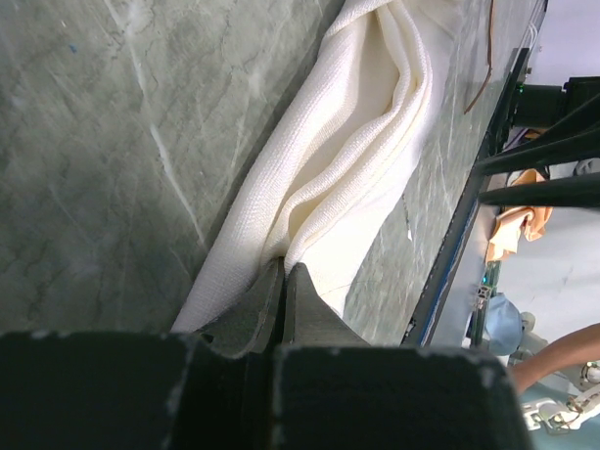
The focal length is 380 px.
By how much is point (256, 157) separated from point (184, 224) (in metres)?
0.036

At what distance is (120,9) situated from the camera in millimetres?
85

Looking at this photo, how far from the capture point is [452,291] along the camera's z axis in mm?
543

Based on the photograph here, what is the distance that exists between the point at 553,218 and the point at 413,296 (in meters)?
1.054

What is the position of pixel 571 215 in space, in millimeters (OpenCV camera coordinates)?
(812, -28, 1126)

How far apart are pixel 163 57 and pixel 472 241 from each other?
0.604 meters

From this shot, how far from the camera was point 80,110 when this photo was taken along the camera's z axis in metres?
0.083

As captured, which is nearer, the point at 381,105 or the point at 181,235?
the point at 181,235

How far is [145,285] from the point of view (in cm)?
10.8

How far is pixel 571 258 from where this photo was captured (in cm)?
124.3

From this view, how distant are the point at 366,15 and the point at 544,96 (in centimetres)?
50.0

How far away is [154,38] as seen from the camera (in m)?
0.093

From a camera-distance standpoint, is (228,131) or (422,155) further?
(422,155)

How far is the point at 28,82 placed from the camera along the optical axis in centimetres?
7.4

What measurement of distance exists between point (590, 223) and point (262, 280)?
4.363 ft

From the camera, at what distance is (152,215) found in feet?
0.343

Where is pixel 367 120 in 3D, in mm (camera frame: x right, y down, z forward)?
(28, -44, 160)

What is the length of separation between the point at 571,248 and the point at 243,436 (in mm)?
1458

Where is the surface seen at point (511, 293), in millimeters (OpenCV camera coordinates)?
(826, 269, 1477)

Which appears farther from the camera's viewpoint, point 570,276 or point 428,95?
point 570,276

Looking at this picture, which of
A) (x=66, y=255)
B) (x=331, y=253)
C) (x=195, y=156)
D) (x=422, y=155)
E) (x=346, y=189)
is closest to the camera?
(x=66, y=255)

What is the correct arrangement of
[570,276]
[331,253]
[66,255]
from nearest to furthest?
1. [66,255]
2. [331,253]
3. [570,276]

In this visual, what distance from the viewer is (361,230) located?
0.603 ft
